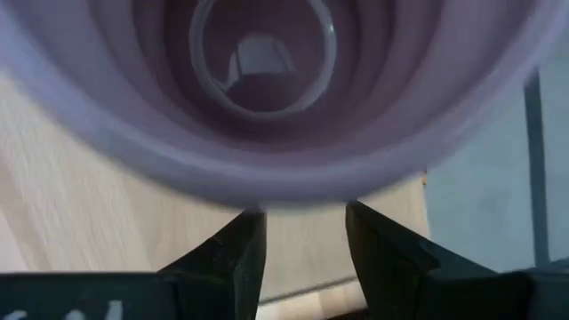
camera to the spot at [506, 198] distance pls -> The camera is separated from the spot at [506, 198] by 1.041m.
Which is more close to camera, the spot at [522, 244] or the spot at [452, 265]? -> Of the spot at [522, 244] and the spot at [452, 265], the lower depth value goes to the spot at [452, 265].
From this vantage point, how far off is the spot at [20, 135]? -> Relative to the camera, the spot at [20, 135] sits at a depth of 0.135m.
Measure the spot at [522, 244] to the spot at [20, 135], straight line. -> The distance of the spot at [522, 244] from the spot at [20, 135] is about 1.427m.
